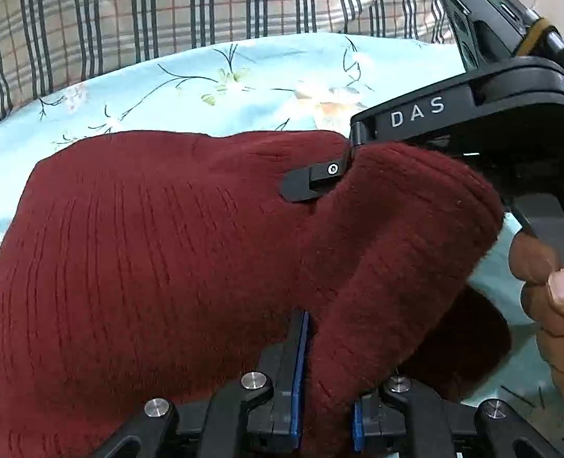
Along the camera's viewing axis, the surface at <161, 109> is 31.8 centimetres out.
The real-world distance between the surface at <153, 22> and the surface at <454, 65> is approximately 47.0 centimetres.
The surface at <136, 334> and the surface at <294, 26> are 47.1 centimetres apart.
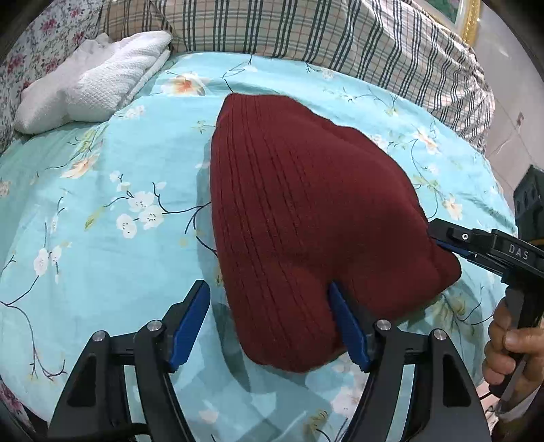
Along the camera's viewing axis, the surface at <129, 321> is 10.9 centimetres out.
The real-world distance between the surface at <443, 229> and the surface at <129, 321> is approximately 25.5 centimetres.
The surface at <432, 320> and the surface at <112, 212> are 32.7 centimetres apart.
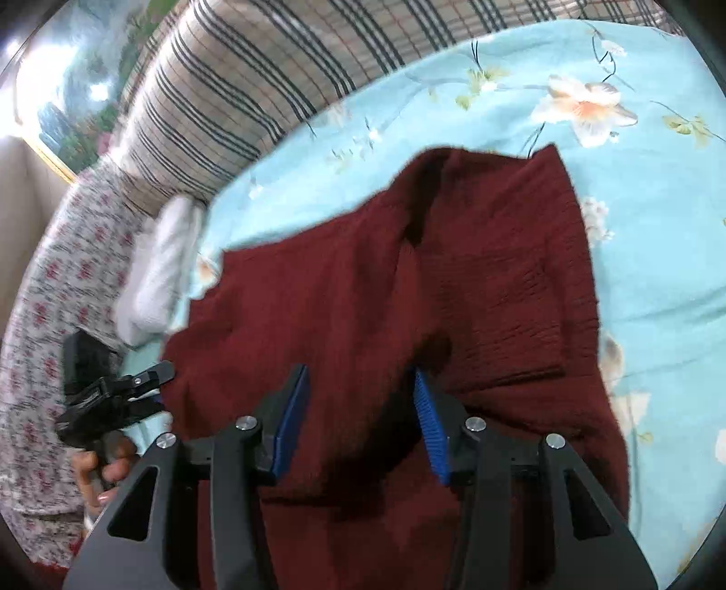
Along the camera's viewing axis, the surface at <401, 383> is 12.2 centimetres out.
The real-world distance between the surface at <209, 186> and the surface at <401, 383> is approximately 58.7 centimetres.
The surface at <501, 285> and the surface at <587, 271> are 5.1 centimetres apart.
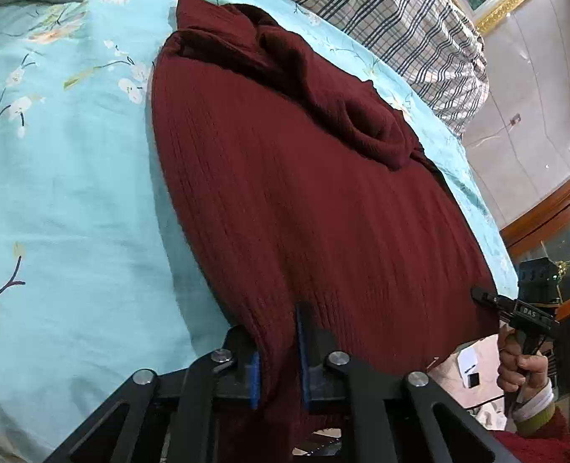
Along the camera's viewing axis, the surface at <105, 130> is 11.7 centimetres out.
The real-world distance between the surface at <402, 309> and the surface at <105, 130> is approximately 23.9 centimetres.
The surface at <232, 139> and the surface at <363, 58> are 60.6 centimetres apart.
